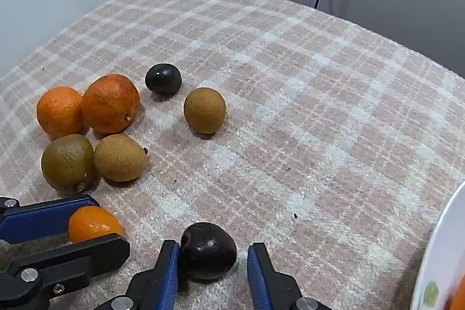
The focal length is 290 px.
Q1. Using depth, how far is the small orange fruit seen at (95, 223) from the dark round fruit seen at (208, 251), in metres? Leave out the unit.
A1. 0.05

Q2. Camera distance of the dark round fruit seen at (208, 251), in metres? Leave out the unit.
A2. 0.11

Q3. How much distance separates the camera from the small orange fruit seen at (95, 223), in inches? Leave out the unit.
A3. 5

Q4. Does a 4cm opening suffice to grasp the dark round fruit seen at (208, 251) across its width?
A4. yep

